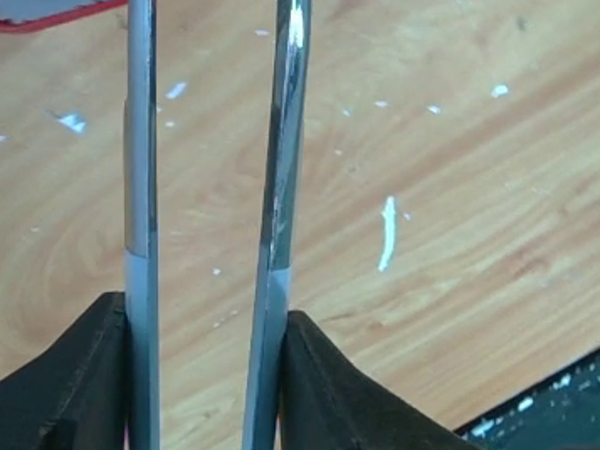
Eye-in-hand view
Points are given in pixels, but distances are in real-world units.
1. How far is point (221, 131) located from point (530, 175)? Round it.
Around 13 centimeters.
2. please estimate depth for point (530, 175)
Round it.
About 31 centimeters.
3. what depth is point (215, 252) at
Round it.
Point (215, 252) sits about 30 centimeters away.
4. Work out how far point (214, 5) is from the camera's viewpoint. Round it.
Somewhere near 26 centimeters.
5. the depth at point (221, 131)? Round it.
Roughly 28 centimeters.
